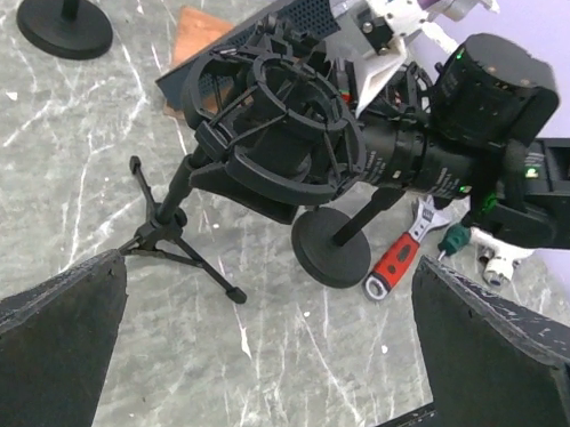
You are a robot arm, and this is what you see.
**Question:** From where this photo was taken, how far away is the point at 520,410? Answer in mm. Reply in plain English.
**Answer:** It's 79 mm away.

**Question:** depth check: the point at 109,78 vs the point at 166,0, which is farther
Reply in plain English.
**Answer:** The farther one is the point at 166,0.

**Question:** I'd like the distance from the camera to the point at 542,332. Answer in mm. Reply in plain English.
**Answer:** Roughly 87 mm.

**Question:** what is distance of the point at 363,426 to the camera
Answer in mm. Reply in plain English.
**Answer:** Around 516 mm.

**Question:** which one is more distant the point at 176,15 or the point at 359,248
Reply in plain English.
**Answer:** Looks like the point at 176,15.

